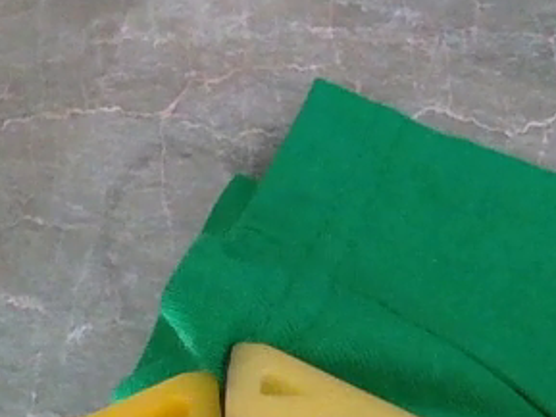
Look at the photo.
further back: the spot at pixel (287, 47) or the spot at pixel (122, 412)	The spot at pixel (287, 47).
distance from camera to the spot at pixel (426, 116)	16.6 centimeters.
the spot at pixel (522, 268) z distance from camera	15.1 centimeters.
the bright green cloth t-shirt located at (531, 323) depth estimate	14.8 centimeters.
